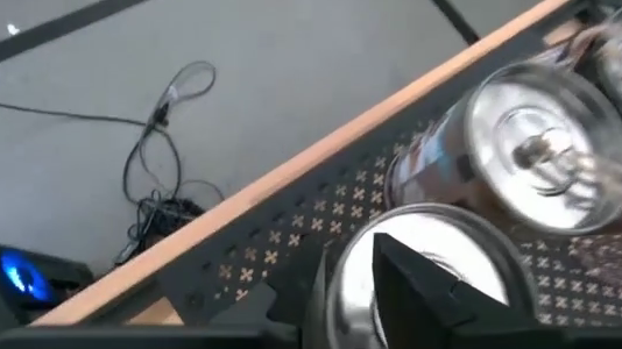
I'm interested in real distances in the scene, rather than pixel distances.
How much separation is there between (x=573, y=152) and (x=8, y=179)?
1.352 metres

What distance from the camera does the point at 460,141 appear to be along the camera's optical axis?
152mm

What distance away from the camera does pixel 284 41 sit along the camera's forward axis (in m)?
1.372

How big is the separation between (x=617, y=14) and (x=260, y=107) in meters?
1.159

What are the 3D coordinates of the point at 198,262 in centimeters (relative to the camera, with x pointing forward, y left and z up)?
(19.7, 5.9, -4.6)

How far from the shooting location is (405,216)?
0.128 metres

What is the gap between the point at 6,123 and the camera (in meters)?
1.130

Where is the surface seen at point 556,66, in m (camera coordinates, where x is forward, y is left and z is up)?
(0.164, -0.108, 0.047)

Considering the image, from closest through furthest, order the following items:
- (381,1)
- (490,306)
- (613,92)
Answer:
(490,306) < (613,92) < (381,1)

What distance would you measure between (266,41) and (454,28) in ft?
2.529

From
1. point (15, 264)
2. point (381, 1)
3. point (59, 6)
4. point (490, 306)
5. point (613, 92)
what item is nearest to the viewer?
point (490, 306)

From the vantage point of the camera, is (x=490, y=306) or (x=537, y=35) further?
(x=537, y=35)

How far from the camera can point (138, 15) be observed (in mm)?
1304

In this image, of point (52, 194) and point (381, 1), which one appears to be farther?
point (381, 1)

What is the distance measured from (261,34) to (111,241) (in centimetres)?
84.8

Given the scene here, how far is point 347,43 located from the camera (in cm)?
141.9

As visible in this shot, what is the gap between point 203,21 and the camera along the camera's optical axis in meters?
1.338

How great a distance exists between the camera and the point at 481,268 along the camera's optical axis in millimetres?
128

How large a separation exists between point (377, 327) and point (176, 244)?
0.808ft

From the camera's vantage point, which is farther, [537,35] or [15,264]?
[15,264]

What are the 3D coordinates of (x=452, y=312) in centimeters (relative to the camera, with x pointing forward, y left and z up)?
(6.1, -2.4, -2.3)

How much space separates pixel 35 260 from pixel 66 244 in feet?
0.955

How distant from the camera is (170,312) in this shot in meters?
0.311
